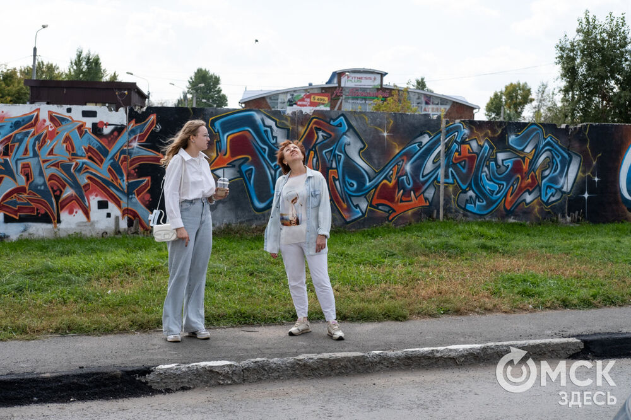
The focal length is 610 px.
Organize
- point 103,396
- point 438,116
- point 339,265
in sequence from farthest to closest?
point 438,116 → point 339,265 → point 103,396

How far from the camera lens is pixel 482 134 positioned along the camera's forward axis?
11.3m

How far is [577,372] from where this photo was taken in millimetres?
4910

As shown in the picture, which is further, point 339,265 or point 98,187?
point 98,187

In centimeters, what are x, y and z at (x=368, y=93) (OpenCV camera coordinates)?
(433, -957, 5025)

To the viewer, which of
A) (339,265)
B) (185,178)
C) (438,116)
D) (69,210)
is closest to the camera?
(185,178)

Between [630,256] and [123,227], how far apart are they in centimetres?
773

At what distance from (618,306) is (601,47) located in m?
22.3

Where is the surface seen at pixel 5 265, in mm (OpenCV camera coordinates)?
(-3841, 692, 7566)

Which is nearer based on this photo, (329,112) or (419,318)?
(419,318)

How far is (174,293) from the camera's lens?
5.18 m

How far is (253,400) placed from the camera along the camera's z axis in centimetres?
426

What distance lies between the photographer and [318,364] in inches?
187

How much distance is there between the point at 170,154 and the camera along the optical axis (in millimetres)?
5297

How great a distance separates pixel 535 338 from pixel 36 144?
25.9 feet

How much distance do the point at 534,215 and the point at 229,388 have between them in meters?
8.63

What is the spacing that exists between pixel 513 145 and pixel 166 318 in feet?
27.0

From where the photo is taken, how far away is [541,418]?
3857mm

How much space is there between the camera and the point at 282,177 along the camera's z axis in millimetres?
5730

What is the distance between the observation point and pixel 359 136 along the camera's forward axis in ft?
35.1

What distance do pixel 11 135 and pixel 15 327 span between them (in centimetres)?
519

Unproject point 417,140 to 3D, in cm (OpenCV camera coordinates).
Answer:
(184, -126, 1102)

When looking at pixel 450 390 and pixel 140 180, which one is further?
pixel 140 180
